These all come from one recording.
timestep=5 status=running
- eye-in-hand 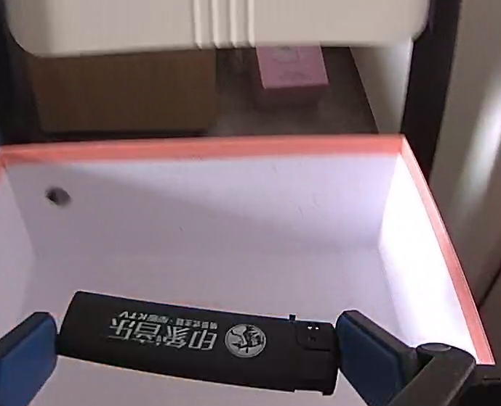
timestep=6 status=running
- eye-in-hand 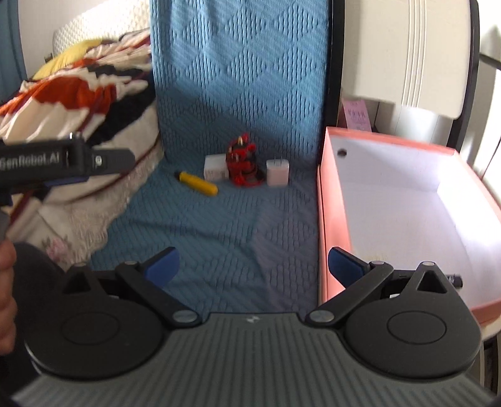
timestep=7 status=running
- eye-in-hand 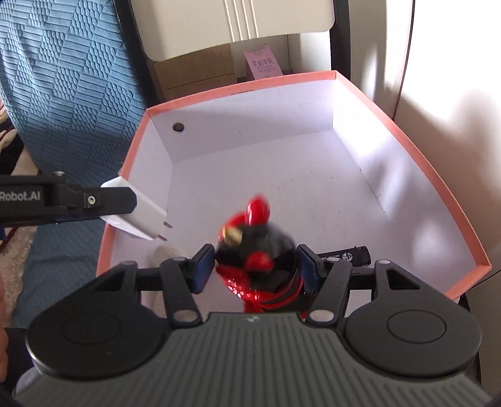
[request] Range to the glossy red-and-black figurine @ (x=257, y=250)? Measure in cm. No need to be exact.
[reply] 11
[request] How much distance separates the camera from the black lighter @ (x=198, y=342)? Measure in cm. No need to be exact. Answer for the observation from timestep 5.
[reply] 12
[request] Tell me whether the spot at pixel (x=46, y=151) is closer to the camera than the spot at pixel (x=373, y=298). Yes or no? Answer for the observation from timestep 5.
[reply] yes
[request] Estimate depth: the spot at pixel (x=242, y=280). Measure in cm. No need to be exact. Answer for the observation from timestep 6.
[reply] 32
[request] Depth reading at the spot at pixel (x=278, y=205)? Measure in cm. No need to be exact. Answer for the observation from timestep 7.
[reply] 31
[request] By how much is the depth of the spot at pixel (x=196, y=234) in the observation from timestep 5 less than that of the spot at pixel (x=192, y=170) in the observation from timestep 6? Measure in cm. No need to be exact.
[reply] 9
